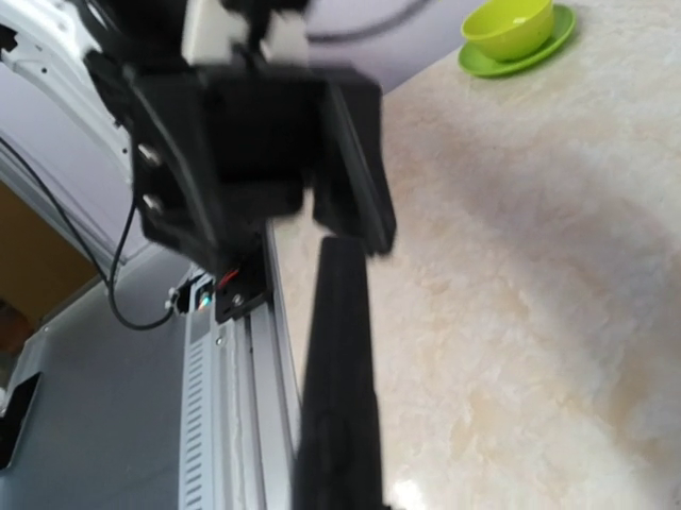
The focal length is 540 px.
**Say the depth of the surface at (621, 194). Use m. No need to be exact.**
0.38 meters

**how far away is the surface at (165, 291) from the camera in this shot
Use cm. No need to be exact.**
69 centimeters

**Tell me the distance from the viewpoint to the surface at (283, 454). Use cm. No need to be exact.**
40 centimeters

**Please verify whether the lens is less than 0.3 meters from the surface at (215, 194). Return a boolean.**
True

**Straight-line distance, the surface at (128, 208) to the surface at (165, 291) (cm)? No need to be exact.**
19 centimeters

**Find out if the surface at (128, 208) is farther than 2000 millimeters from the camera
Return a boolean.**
False

